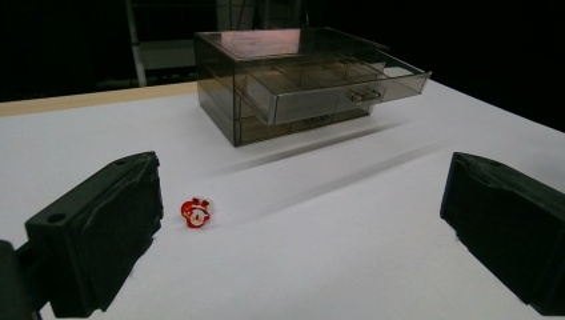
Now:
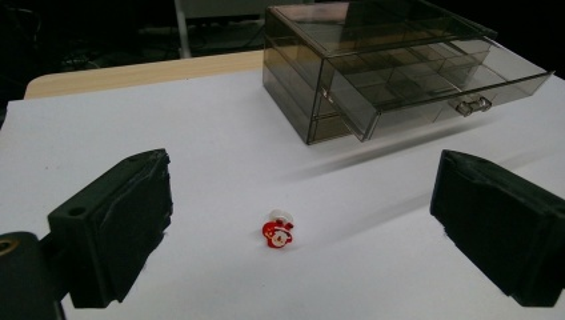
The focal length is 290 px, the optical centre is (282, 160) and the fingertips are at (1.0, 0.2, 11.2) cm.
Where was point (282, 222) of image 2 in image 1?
[198, 200]
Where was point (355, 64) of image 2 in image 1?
[268, 71]
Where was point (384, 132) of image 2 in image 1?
[288, 117]
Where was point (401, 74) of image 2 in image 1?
[311, 79]
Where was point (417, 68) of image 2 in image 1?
[324, 74]
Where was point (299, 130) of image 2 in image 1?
[228, 135]
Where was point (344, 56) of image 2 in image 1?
[254, 62]
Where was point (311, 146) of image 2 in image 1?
[238, 148]
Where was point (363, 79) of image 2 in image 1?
[275, 82]
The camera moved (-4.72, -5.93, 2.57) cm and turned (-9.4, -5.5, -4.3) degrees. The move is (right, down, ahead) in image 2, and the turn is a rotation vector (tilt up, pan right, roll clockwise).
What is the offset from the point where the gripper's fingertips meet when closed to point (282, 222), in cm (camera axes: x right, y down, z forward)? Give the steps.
Same point in image 1: (198, 200)
Lens distortion: small
With the camera's turn undone = (198, 200) rotated by (9.4, 5.5, 4.3) degrees = (227, 147)
Shift in y = 147 − 222 = -75 px
Pixels from centre = 147 − 160 = -13 px
Depth = (focal length × move down − pixels from centre × move ahead) / shift = (290 × (-5.93) − (-13) × 2.57) / (-75) = (-1719.7 − (-33.41)) / (-75) = -1686.29 / (-75) = 22.5 cm
Right of the camera = (x − centre x) × depth / focal length = (282 − 282) × 22.5 / 290 = 0.0 cm
Down from the camera = (y − centre y) × depth / focal length = (222 − 160) × 22.5 / 290 = 4.8 cm
From the fingertips = (right, down, depth) − fingertips = (0.0, 4.8, 22.5) − (1.0, 0.2, 11.2) = (-1.0, 4.6, 11.3) cm
Would the fingertips close on that exact spot? no
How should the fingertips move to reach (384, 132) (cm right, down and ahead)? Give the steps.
Same point in image 1: (288, 117)
Lens distortion: small
With the camera's turn undone = (288, 117) rotated by (9.4, 5.5, 4.3) degrees = (322, 68)
Shift in y = 68 − 132 = -64 px
Pixels from centre = 68 − 160 = -92 px
Depth = (focal length × move down − pixels from centre × move ahead) / shift = (290 × (-5.93) − (-92) × 2.57) / (-64) = (-1719.7 − (-236.44)) / (-64) = -1483.26 / (-64) = 23.2 cm
Right of the camera = (x − centre x) × depth / focal length = (384 − 282) × 23.2 / 290 = 8.2 cm
Down from the camera = (y − centre y) × depth / focal length = (132 − 160) × 23.2 / 290 = -2.2 cm
From the fingertips = (right, down, depth) − fingertips = (8.2, -2.2, 23.2) − (1.0, 0.2, 11.2) = (7.2, -2.4, 12.0) cm
Would the fingertips close on that exact spot? no
